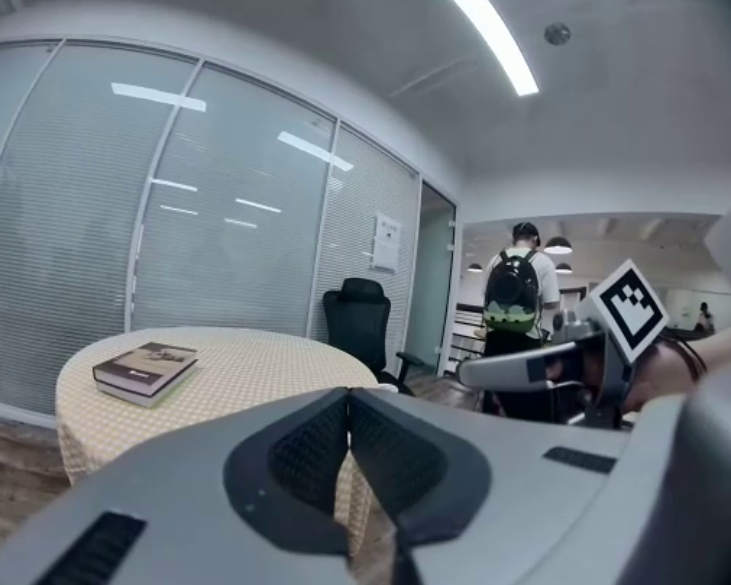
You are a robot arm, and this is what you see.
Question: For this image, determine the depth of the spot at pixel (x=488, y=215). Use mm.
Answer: 2596 mm

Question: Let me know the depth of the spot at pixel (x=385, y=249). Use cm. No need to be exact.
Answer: 188 cm

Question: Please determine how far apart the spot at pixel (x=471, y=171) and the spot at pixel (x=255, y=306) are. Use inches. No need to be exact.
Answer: 128 in

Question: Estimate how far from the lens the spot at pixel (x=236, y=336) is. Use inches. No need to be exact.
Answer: 36 in

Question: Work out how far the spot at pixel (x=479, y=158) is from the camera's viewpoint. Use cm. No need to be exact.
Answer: 265 cm

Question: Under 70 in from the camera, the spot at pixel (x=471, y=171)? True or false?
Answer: false

